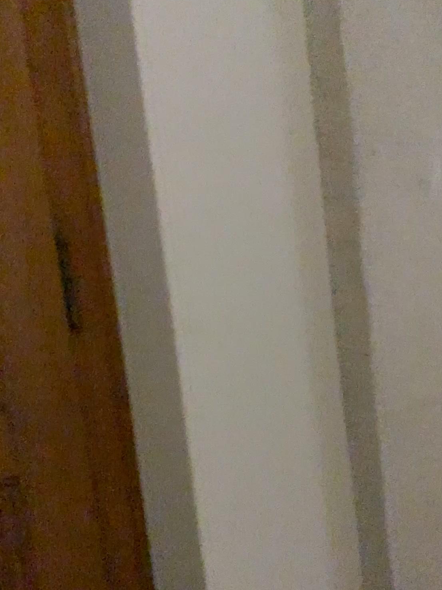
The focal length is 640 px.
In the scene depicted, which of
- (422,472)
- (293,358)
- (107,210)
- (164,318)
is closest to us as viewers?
(164,318)

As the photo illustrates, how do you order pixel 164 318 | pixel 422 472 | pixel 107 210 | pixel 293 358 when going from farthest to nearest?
pixel 422 472, pixel 293 358, pixel 107 210, pixel 164 318

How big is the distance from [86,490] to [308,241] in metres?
0.83

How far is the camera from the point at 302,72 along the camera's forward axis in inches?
63.6

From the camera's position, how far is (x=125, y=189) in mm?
1431

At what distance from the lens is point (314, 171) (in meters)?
1.64

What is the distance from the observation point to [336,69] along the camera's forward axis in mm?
1561

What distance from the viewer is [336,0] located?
1.55 meters

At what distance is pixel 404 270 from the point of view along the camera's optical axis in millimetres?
1722

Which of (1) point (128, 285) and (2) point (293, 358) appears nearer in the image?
(1) point (128, 285)

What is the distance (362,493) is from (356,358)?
357 mm

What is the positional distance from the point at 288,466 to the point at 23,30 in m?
1.20

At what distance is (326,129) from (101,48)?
558 mm

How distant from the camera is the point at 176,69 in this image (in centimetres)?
141

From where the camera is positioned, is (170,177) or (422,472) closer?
(170,177)

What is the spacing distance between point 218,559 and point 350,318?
0.66m

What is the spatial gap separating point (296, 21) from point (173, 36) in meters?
0.37

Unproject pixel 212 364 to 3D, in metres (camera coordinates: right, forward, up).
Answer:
(-0.02, 1.47, -0.16)

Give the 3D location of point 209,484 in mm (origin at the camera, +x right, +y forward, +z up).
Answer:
(-26, 1459, -433)

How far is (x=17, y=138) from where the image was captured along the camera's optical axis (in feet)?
4.74

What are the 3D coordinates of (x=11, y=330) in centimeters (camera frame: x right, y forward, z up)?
(-46, 141, -8)

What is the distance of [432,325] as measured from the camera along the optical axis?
1797 mm

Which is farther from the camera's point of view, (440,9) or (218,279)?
(440,9)
